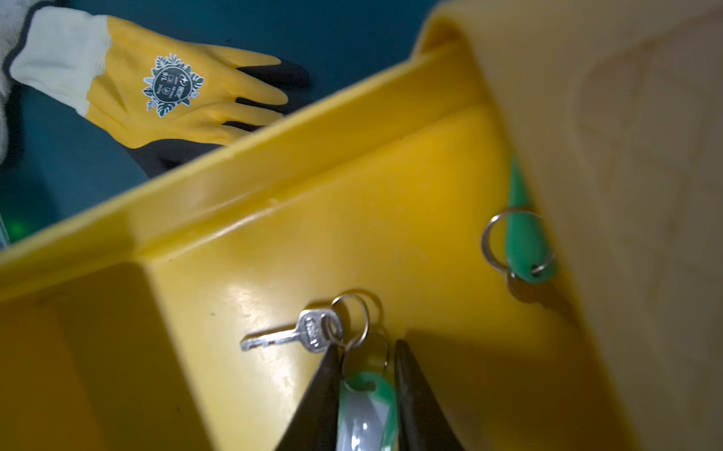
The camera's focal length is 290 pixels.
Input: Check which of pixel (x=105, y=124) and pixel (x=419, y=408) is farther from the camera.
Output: Of pixel (x=105, y=124) and pixel (x=419, y=408), the more remote from the camera is pixel (x=105, y=124).
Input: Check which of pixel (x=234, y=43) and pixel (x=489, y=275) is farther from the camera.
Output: Of pixel (x=234, y=43) and pixel (x=489, y=275), the more remote from the camera is pixel (x=234, y=43).
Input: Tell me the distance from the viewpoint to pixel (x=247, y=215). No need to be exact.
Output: The distance from the camera to pixel (x=247, y=215) is 98 mm.
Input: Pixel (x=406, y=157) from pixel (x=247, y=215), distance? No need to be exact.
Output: The distance from pixel (x=406, y=157) to pixel (x=247, y=215) is 57 mm.
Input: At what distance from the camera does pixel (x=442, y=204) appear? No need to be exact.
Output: Pixel (x=442, y=204) lies at roughly 99 mm from the camera.
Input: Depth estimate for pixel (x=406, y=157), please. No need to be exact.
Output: As far as I can tell, pixel (x=406, y=157) is 98 mm from the camera.
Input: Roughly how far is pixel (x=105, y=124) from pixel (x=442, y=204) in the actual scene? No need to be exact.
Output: Between pixel (x=105, y=124) and pixel (x=442, y=204), the distance is 260 mm.
